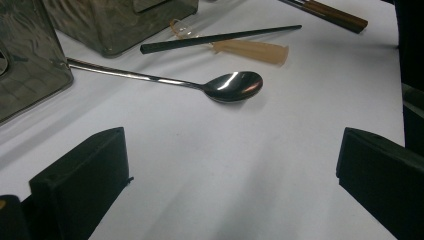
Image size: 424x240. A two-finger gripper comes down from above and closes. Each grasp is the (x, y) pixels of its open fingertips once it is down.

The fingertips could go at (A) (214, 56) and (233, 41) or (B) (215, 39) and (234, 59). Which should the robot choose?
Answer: B

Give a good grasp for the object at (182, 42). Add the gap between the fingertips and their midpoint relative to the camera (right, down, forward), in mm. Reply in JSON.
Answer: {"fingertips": [[202, 33], [247, 68]], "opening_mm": 73, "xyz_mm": [13, -75, 232]}

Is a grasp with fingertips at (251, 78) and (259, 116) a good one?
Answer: Yes

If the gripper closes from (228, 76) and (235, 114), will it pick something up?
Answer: Yes

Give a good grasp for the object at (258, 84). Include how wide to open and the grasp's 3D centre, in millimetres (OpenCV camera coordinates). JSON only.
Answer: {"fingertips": [[225, 73], [232, 117]], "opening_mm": 56, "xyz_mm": [15, -23, 188]}

